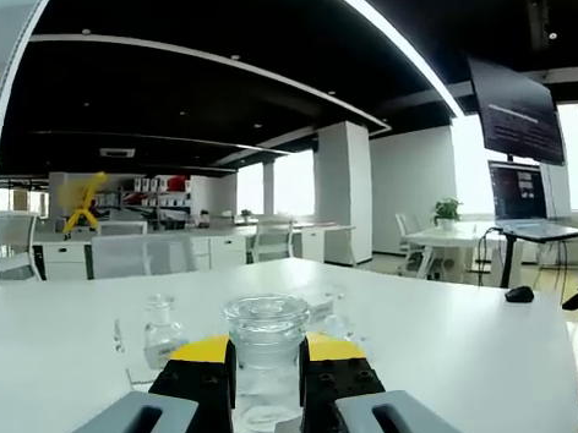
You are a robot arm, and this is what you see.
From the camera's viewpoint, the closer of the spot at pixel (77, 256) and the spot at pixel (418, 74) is the spot at pixel (77, 256).
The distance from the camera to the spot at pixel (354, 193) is 14.5 ft.
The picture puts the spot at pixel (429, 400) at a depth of 0.8 ft.
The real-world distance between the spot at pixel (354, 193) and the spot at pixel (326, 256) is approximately 4.0 ft.
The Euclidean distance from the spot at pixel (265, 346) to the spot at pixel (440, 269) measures 8.7 ft.
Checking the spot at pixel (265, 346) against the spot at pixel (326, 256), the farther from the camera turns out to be the spot at pixel (326, 256).
